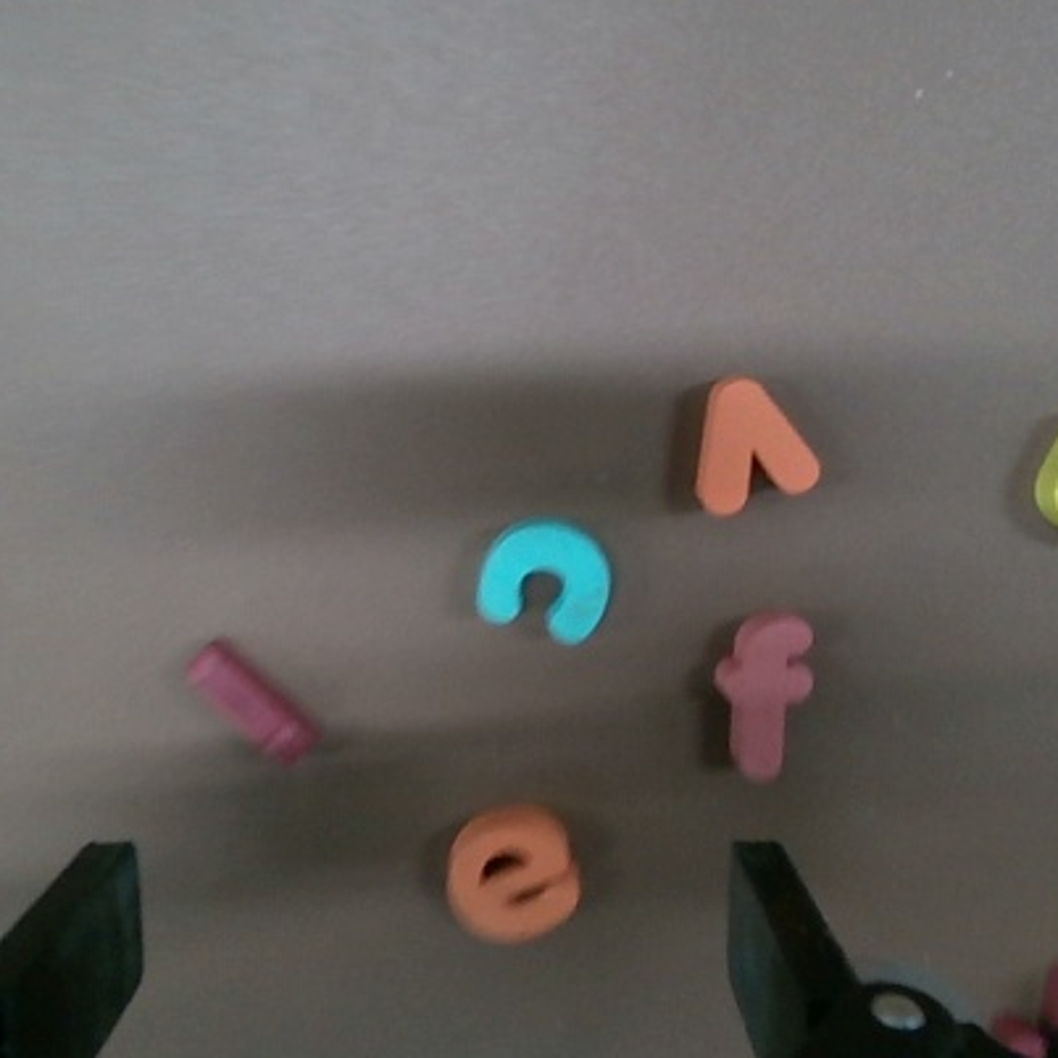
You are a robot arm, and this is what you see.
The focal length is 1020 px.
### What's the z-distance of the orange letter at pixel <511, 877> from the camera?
Approx. 8.1 inches

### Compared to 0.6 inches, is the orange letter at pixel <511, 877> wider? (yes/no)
Yes

